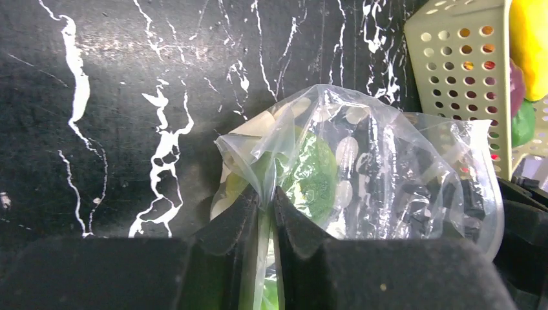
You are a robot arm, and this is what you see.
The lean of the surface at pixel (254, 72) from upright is 90°.
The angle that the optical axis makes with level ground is 53°.
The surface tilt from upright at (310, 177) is 69°.
